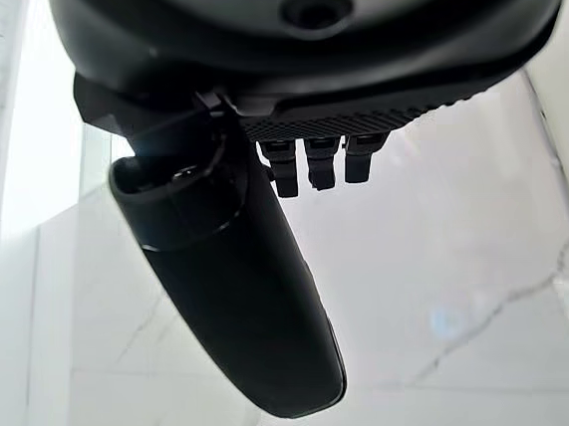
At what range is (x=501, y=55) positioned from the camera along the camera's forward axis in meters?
0.053

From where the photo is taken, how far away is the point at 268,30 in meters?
0.046

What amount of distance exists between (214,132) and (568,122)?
1.785 feet

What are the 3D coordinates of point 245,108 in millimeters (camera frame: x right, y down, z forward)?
(-7, -20, 57)

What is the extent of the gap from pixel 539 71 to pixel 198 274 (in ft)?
2.016

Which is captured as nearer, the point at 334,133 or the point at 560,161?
the point at 334,133

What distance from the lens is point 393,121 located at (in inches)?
3.00

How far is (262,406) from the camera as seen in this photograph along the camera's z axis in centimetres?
8.3

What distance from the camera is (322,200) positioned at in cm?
71.2

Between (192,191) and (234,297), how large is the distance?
0.025 meters

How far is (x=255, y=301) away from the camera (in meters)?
0.066

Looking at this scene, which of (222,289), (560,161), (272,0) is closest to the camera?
(272,0)

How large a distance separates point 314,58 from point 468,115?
0.652 metres

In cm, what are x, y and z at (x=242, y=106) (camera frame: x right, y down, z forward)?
(-0.8, -2.0, 5.7)

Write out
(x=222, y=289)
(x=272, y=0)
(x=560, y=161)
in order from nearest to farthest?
(x=272, y=0) < (x=222, y=289) < (x=560, y=161)

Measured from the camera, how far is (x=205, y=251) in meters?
0.060

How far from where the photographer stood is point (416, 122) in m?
0.626

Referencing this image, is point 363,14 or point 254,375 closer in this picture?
point 363,14

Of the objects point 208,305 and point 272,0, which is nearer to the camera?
point 272,0

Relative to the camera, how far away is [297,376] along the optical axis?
79 mm

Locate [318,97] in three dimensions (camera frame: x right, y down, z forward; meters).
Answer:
(0.006, -0.022, 0.057)

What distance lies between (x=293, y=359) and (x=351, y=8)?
7.4cm

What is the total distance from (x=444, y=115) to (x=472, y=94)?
2.068 ft
